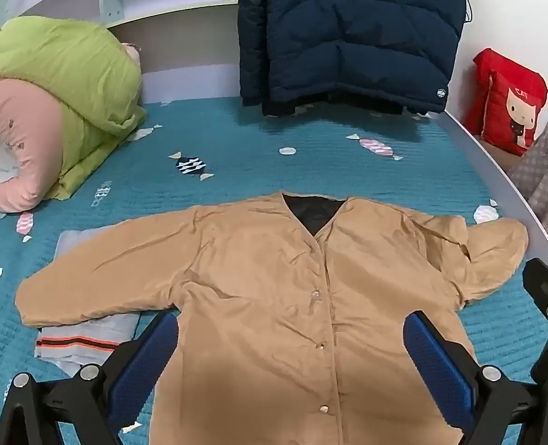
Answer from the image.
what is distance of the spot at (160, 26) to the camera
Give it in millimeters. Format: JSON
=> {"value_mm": 755}
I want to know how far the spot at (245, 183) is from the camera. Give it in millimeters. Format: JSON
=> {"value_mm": 615}
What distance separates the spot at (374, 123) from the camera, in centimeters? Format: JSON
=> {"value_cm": 81.5}
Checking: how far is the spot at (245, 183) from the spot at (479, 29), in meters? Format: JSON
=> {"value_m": 1.112}
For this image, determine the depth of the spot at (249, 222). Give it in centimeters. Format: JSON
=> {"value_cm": 48.9}
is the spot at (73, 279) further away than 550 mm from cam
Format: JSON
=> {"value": false}
